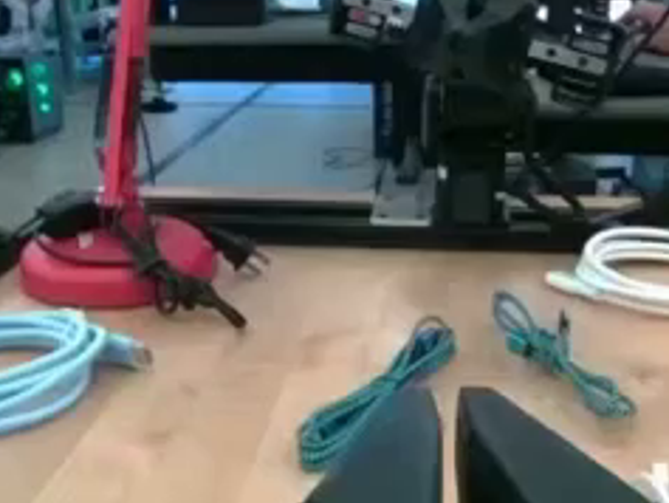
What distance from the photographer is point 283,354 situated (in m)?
0.587

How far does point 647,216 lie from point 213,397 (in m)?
0.445

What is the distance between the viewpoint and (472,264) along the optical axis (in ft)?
2.467

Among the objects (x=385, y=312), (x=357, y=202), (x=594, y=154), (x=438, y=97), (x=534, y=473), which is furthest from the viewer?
(x=594, y=154)

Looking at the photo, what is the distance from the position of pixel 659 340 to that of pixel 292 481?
0.285 metres

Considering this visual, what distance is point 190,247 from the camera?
0.704 m

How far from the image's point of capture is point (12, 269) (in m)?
0.743

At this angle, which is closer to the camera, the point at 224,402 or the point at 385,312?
the point at 224,402

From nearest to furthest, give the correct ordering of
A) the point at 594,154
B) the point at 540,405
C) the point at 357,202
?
the point at 540,405 < the point at 357,202 < the point at 594,154

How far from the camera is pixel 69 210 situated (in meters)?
0.728

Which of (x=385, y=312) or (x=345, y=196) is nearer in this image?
(x=385, y=312)

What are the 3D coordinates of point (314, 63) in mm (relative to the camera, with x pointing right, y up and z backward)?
(-24, 236, -1154)

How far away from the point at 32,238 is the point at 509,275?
38.0 cm

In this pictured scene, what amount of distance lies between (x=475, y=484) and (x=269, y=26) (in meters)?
1.159

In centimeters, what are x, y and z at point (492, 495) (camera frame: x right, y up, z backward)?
(1.5, -2.3, -8.5)

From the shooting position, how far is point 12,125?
5.065 meters

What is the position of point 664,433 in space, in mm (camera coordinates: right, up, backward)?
(177, -97, -483)

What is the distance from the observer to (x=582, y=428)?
492 mm

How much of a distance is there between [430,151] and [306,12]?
597mm

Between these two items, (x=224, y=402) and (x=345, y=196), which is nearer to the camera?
(x=224, y=402)

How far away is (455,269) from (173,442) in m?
0.321

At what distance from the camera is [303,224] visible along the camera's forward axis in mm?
811

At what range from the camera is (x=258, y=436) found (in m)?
0.489
